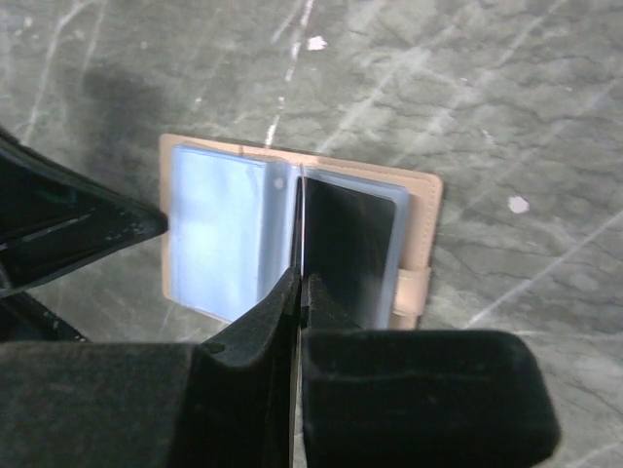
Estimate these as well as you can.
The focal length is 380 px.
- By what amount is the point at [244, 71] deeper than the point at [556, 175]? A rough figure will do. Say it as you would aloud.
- Four centimetres.
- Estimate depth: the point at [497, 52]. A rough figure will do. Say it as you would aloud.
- Fifteen centimetres.
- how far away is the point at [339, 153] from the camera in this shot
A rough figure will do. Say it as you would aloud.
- Eighteen centimetres.
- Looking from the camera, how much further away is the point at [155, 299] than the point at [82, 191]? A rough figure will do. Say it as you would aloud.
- Six centimetres.
